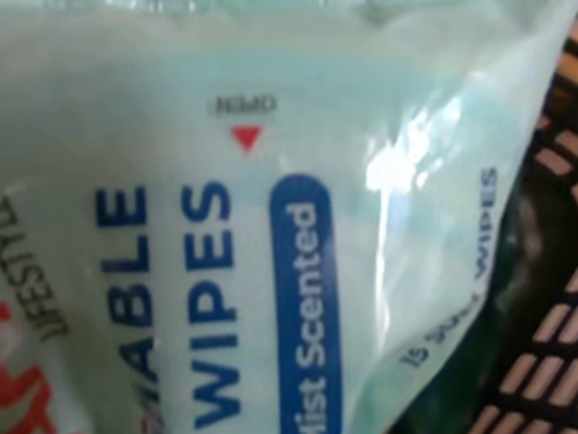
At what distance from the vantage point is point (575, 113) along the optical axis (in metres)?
0.286

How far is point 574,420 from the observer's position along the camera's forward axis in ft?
0.719

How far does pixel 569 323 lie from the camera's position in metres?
0.265

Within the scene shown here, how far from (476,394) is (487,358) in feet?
0.064

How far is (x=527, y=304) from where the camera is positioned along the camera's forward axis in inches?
11.46

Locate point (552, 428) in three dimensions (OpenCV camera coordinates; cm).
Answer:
(10.9, 8.8, 22.6)

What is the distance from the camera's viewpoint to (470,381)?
0.272 metres

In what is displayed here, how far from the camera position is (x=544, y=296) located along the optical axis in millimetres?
291

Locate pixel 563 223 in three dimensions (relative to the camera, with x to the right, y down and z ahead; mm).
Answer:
(153, 3, 303)

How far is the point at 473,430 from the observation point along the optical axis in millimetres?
266

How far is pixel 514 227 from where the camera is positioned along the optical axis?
30.0 cm

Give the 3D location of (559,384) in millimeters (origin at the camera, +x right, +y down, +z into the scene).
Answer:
(119, 74, 241)

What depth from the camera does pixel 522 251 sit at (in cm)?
29.5
